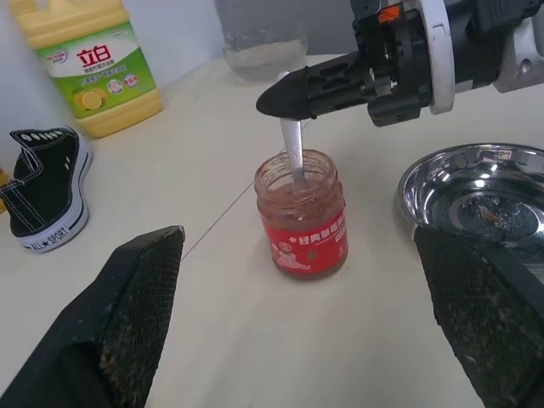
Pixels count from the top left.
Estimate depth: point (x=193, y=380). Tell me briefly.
Maybe 20.1 cm.

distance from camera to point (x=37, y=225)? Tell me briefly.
The camera is 31.5 cm from point (x=37, y=225).

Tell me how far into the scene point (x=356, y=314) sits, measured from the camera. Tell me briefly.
21.4 cm, roughly.

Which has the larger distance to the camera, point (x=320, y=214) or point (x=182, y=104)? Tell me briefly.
Point (x=182, y=104).

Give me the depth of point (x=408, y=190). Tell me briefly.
Maybe 26.1 cm.

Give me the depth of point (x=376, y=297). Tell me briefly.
22.1 cm, roughly.

